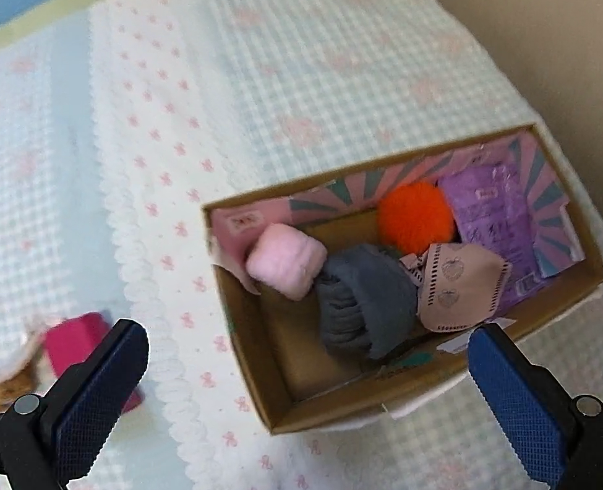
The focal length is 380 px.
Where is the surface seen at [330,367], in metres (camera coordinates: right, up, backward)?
(0.025, -0.108, -0.325)

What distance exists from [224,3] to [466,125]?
0.38 metres

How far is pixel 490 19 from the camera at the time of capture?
559 millimetres

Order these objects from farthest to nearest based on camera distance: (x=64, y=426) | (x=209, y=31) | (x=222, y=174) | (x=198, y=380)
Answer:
(x=209, y=31)
(x=222, y=174)
(x=198, y=380)
(x=64, y=426)

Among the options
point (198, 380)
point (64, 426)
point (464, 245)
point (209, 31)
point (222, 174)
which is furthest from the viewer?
point (209, 31)

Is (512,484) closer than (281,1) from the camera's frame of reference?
Yes

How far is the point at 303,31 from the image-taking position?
455 millimetres

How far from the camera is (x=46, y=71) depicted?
426 millimetres

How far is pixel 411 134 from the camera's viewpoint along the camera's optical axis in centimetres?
40.9

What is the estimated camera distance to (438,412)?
316 mm

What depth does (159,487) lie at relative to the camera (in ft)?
0.94

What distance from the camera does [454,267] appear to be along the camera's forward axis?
277mm

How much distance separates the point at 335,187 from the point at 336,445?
8.78 inches

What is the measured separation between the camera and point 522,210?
12.94 inches

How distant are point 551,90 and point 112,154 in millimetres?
666

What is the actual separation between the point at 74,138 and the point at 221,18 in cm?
25.8

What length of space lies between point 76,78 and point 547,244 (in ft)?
1.97

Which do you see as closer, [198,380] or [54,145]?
[198,380]

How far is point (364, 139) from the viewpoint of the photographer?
1.324ft

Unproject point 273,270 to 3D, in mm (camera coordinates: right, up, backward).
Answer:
(-22, -20, -291)

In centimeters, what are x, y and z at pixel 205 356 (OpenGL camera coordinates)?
(-8.8, -10.2, -33.0)

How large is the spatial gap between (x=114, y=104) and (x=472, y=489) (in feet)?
1.91

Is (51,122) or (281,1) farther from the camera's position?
(281,1)
